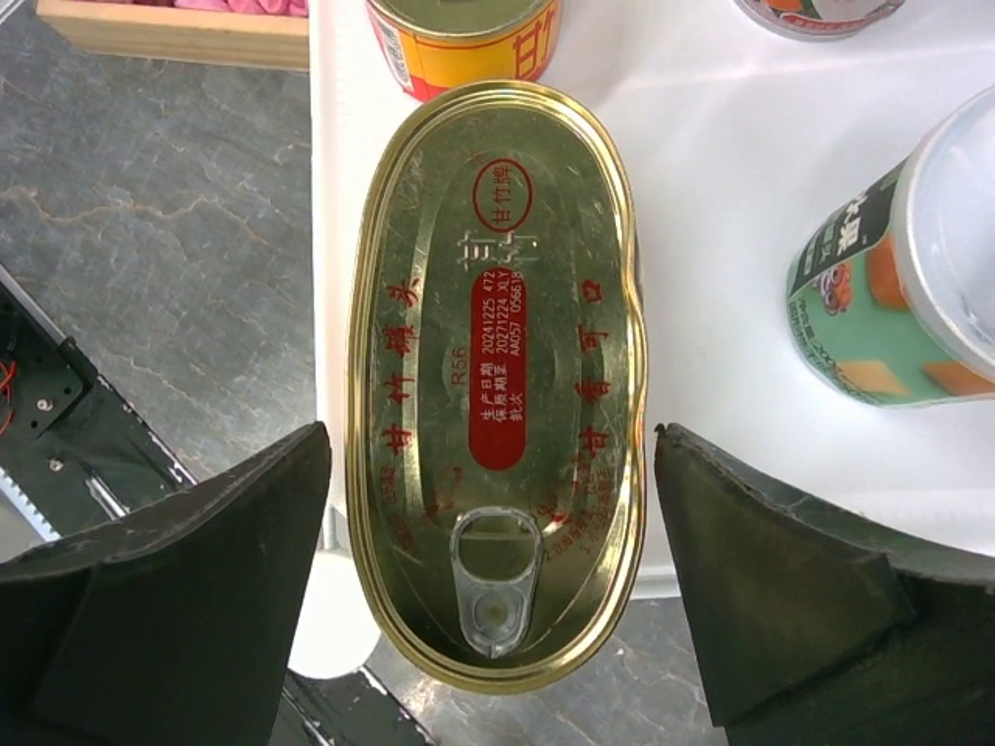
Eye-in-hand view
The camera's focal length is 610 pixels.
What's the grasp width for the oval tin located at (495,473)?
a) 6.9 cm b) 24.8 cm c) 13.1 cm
a) 6.9 cm
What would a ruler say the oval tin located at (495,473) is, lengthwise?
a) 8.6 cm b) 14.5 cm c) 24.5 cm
b) 14.5 cm
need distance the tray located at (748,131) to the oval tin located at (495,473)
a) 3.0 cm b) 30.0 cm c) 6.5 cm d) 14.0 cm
d) 14.0 cm
